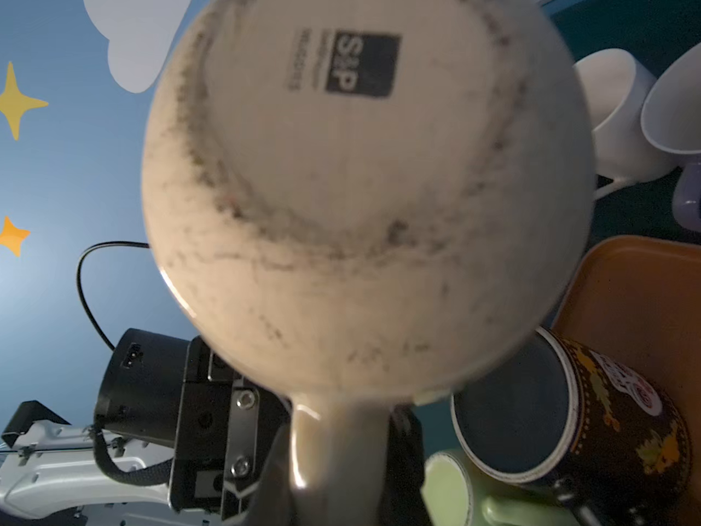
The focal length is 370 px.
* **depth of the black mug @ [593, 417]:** 24.1 cm
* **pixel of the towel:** not in view
